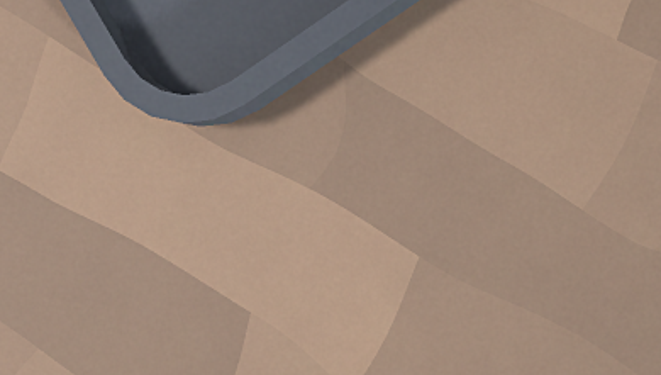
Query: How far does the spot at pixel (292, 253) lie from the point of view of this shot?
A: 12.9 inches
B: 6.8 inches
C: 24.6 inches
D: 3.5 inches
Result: A
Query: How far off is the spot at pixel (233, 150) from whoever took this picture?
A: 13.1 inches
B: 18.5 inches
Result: A
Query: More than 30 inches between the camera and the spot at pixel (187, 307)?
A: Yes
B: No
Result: B
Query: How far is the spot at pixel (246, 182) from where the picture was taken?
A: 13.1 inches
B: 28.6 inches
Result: A
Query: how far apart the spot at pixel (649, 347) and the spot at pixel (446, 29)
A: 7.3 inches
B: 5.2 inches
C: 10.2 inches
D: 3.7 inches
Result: D
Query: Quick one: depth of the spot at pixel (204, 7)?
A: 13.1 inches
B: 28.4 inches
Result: A
